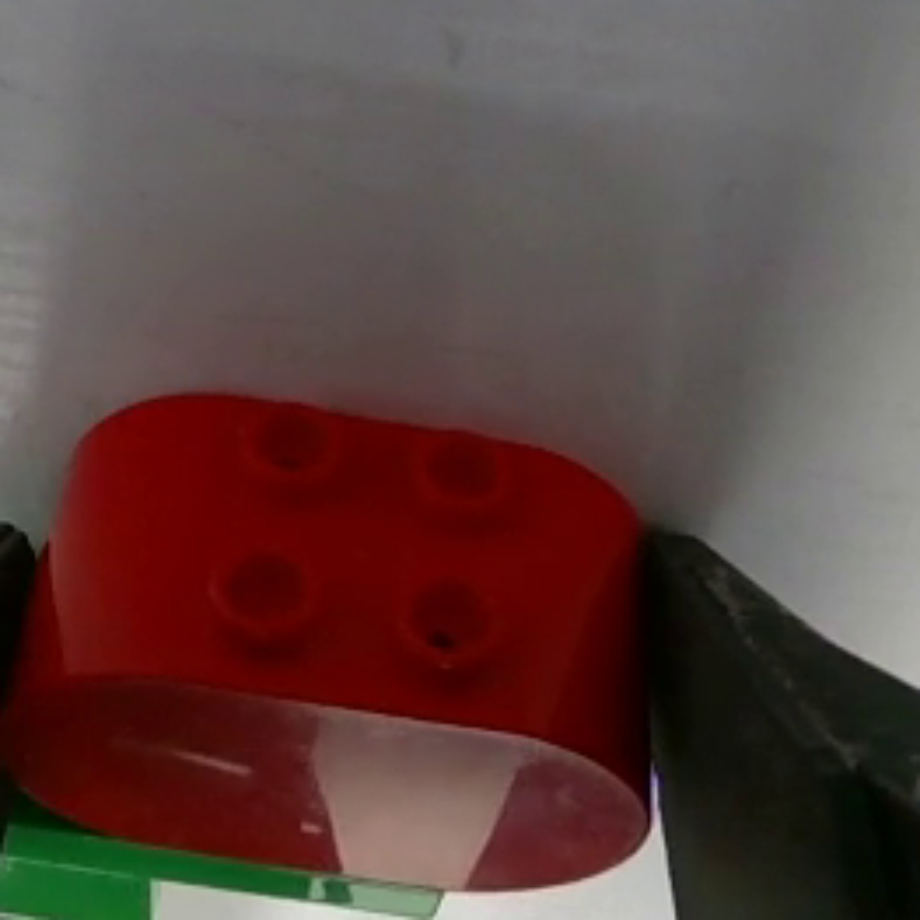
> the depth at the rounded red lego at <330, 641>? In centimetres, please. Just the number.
11.9
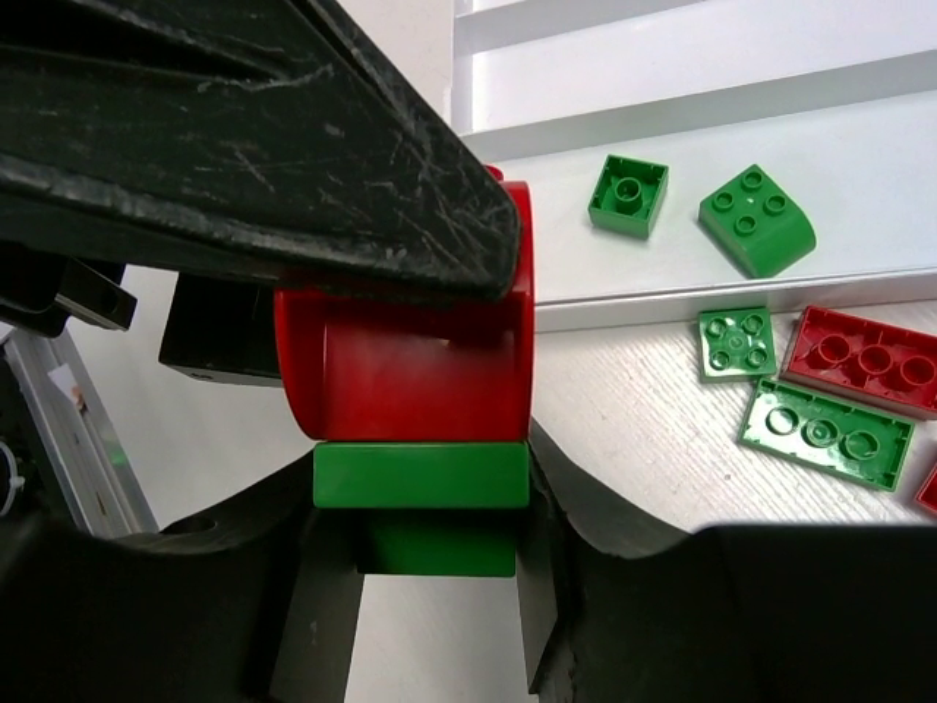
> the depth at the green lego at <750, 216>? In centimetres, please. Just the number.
26.8
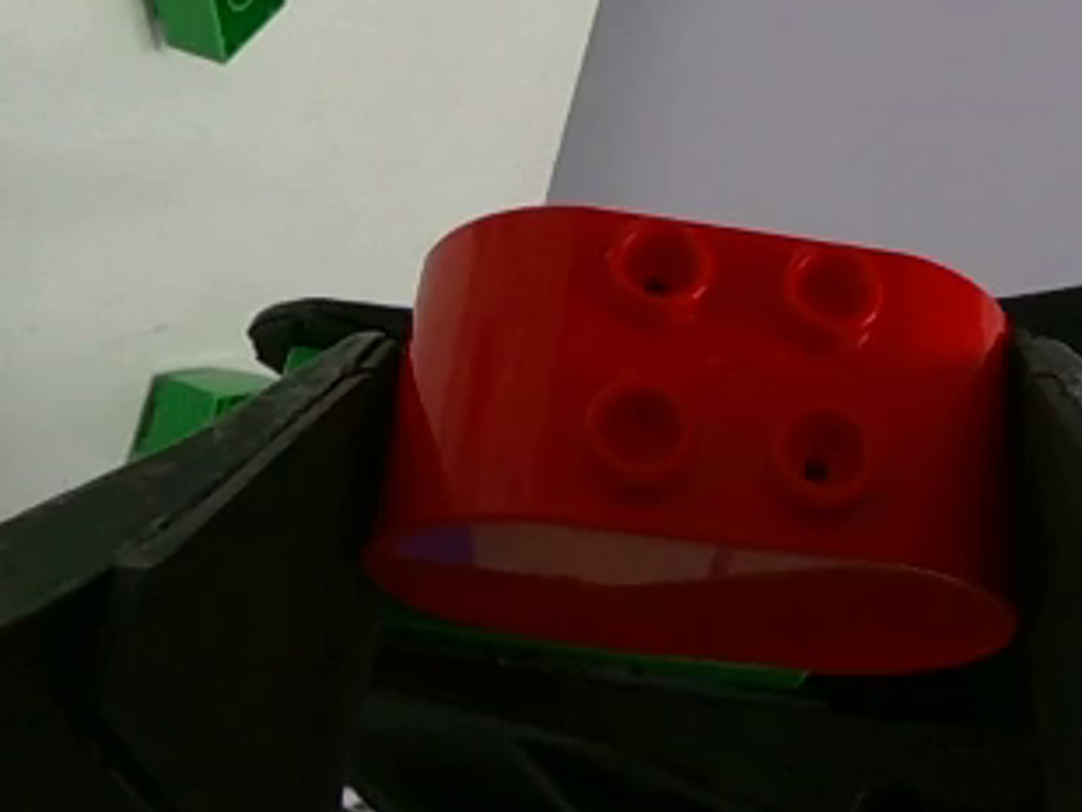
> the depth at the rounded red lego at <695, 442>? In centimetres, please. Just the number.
12.3
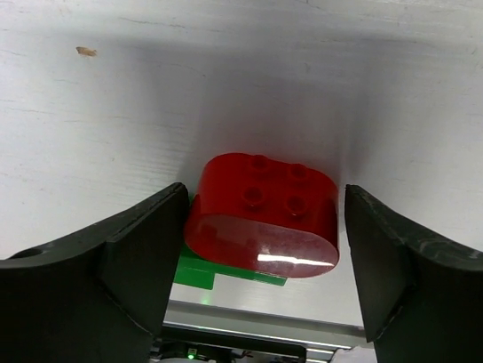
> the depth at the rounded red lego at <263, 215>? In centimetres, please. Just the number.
12.7
